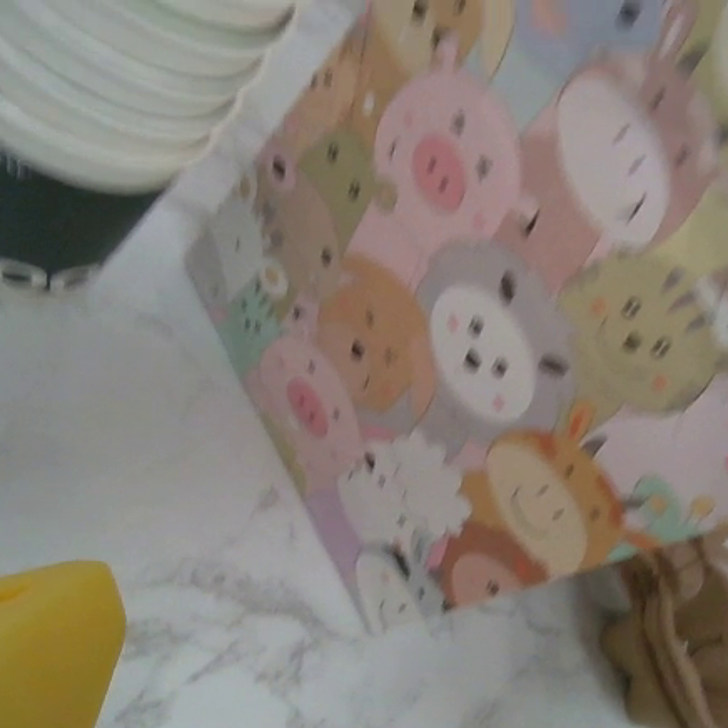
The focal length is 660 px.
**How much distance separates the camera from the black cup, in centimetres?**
22.4

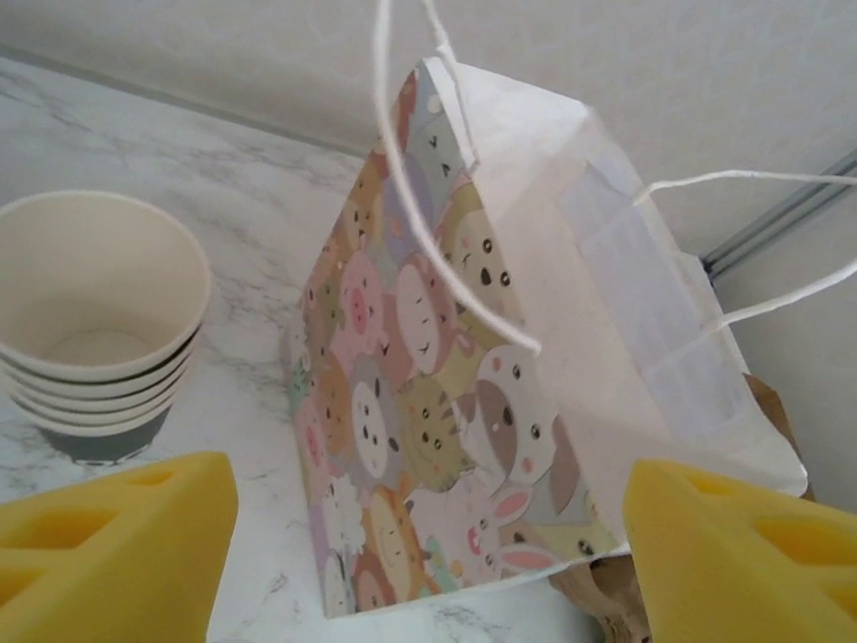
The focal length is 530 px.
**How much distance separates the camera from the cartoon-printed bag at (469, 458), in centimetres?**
20.5

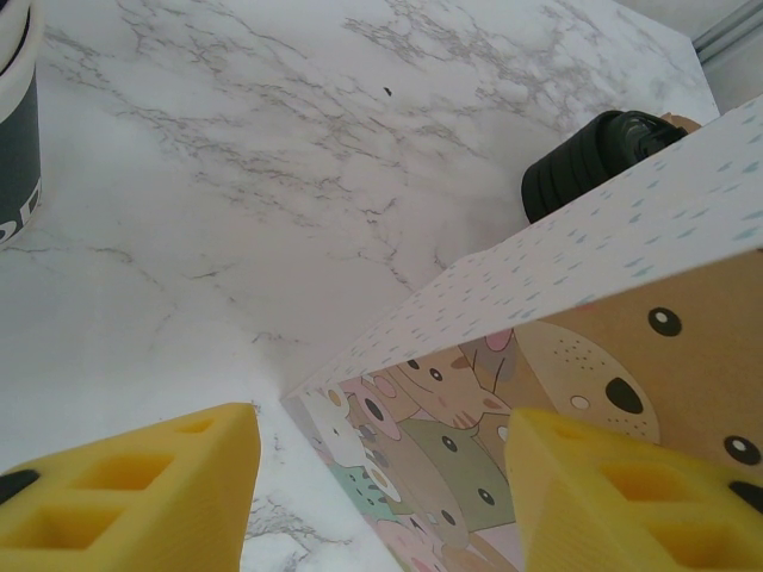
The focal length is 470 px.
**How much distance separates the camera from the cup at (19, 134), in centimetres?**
14.0

